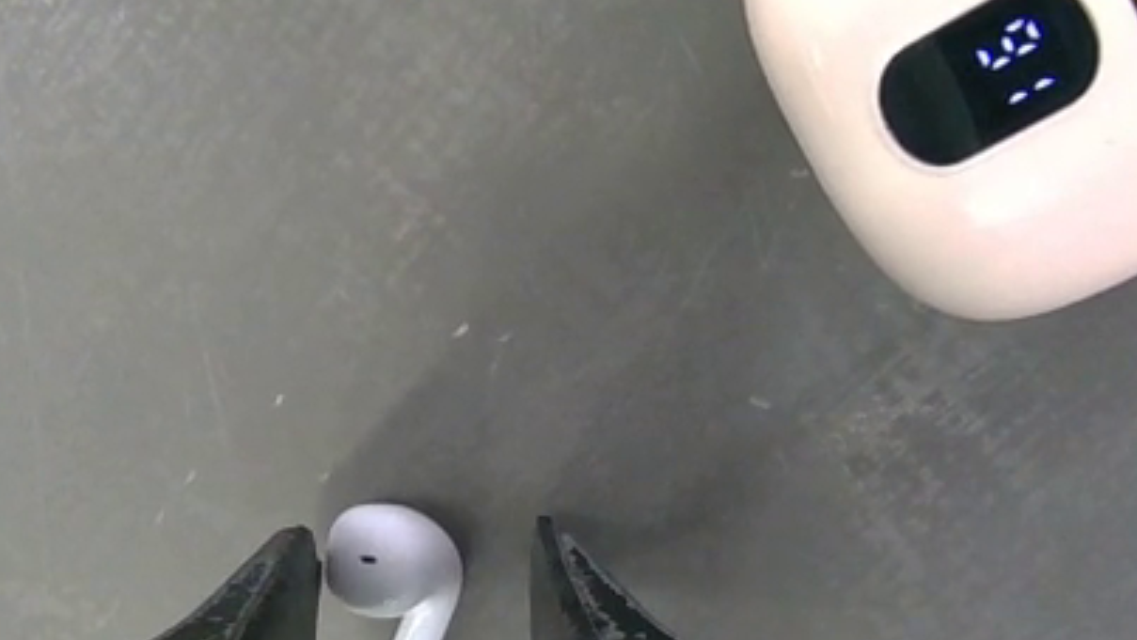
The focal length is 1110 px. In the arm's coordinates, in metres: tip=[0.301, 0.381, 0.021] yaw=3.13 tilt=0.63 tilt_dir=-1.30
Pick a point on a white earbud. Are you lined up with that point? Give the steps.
White earbud: at (390, 559)
Where the gripper would land if it went straight down: (423, 551)
Offset right in the image ≈ -0.003 m
Offset up in the image ≈ 0.000 m
Image right, in the arm's axes = (cos(yaw), sin(yaw)) = (cos(3.13), sin(3.13)) = (-1.000, 0.012)
Image up, in the arm's axes = (-sin(yaw), cos(yaw)) = (-0.012, -1.000)
Move = offset right × image right + offset up × image up = -0.003 × (-1.000, 0.012) + 0.000 × (-0.012, -1.000) = (0.003, 0.000) m
New position = tip + move = (0.301, 0.381) + (0.003, 0.000) = (0.304, 0.381) m
Distance to move = √(0.003² + 0.000²) = 0.003 m
Lined up (within 0.02 m)? 0.003 < 0.02, so yes
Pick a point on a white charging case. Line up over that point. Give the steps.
White charging case: at (1036, 23)
Where the gripper would land if it went straight down: (423, 551)
Offset right in the image ≈ 0.061 m
Offset up in the image ≈ 0.067 m
Image right, in the arm's axes = (cos(yaw), sin(yaw)) = (cos(3.13), sin(3.13)) = (-1.000, 0.012)
Image up, in the arm's axes = (-sin(yaw), cos(yaw)) = (-0.012, -1.000)
Move = offset right × image right + offset up × image up = 0.061 × (-1.000, 0.012) + 0.067 × (-0.012, -1.000) = (-0.062, -0.066) m
New position = tip + move = (0.301, 0.381) + (-0.062, -0.066) = (0.239, 0.315) m
Distance to move = √((-0.062)² + (-0.066)²) = 0.091 m
Lined up before moving (within 0.02 m)? 0.091 ≥ 0.02, so no
